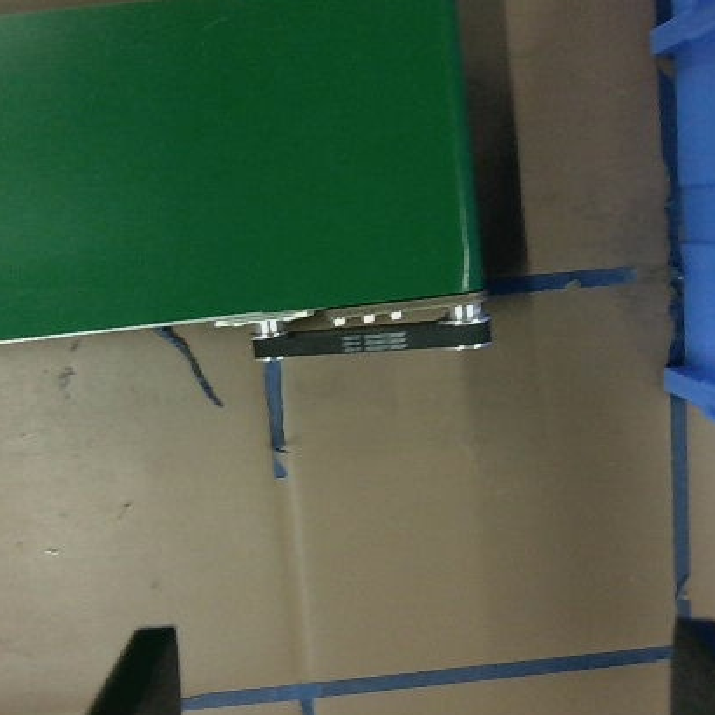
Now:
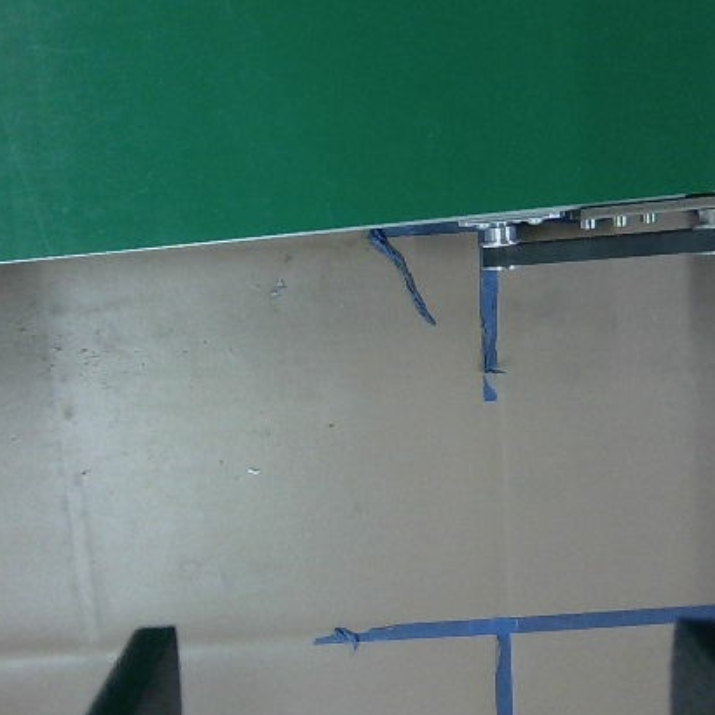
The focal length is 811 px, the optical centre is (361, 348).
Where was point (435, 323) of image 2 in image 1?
[222, 405]
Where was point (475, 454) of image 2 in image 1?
[268, 528]
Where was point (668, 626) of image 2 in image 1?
[466, 685]
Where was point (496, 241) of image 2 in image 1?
[262, 334]
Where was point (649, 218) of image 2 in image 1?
[396, 316]
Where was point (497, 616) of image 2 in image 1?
[300, 682]
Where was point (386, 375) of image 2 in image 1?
[178, 456]
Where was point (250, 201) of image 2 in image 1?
[7, 305]
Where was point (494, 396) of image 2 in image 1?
[284, 473]
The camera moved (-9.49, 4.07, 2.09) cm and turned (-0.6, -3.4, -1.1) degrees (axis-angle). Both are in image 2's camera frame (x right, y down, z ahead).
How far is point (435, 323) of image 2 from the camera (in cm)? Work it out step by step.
Match in image 1: (222, 405)
Lens distortion: small
With the camera's turn undone = (222, 405) rotated by (0.6, 3.4, 1.1) degrees = (270, 394)
Parallax in x = 270 − 435 = -165 px
Pixels from centre = 270 − 361 = -91 px
Depth = (focal length × move right − pixels from centre × move ahead) / parallax = (811 × (-9.49) − (-91) × 2.09) / (-165) = (-7696.39 − (-190.19)) / (-165) = -7506.2 / (-165) = 45.5 cm
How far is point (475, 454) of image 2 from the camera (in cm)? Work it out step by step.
Match in image 1: (268, 528)
Lens distortion: small
With the camera's turn undone = (268, 528) rotated by (0.6, 3.4, 1.1) degrees = (313, 517)
Parallax in x = 313 − 475 = -162 px
Pixels from centre = 313 − 361 = -48 px
Depth = (focal length × move right − pixels from centre × move ahead) / parallax = (811 × (-9.49) − (-48) × 2.09) / (-162) = (-7696.39 − (-100.32)) / (-162) = -7596.07 / (-162) = 46.9 cm
